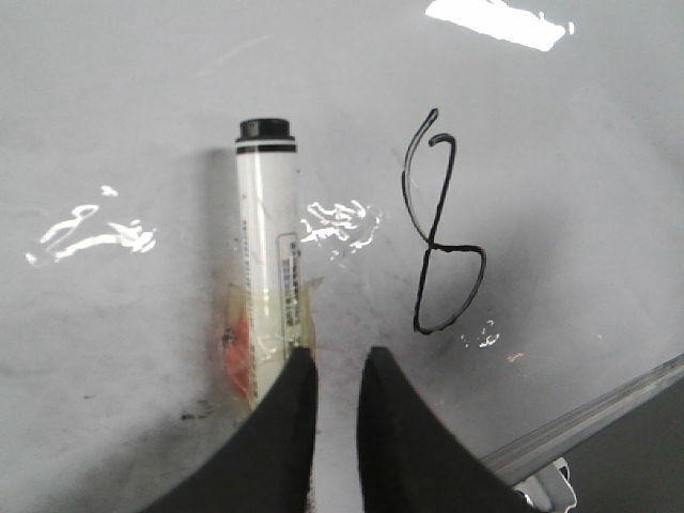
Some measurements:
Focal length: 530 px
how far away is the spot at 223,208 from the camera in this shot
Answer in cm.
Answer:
15.1 cm
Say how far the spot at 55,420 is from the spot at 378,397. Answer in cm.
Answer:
8.5 cm
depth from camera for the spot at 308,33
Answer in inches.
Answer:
6.4 in
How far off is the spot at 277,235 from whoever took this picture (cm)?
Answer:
13.3 cm
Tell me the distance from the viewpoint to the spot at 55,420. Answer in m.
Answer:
0.127 m
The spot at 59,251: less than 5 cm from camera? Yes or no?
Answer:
no
